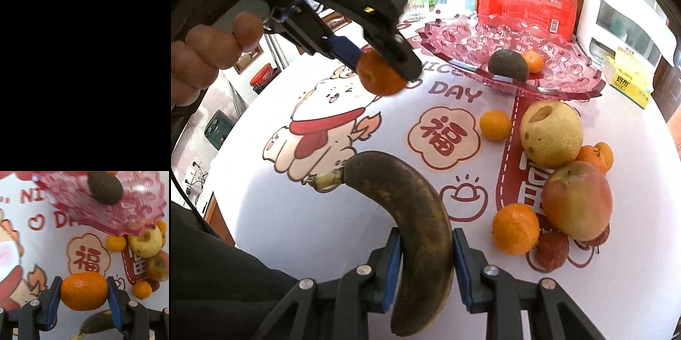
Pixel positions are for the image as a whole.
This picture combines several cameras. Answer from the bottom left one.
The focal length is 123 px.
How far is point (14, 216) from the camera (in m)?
0.191
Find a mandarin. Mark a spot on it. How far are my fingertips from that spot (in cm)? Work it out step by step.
Where the fingertips would meet: at (81, 281), depth ~ 13.1 cm
Mandarin: at (84, 291), depth ~ 9.4 cm
Ahead = object depth - fingertip depth = 9.4 - 13.1 = -3.7 cm
Right of the fingertips ~ 0.2 cm
Down from the fingertips ~ -0.1 cm
Total distance = sqrt(ahead**2 + right**2 + down**2) = sqrt((-3.7)**2 + 0.2**2 + (-0.1)**2) = 3.7 cm
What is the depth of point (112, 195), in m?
0.194
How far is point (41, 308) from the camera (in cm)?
7.6
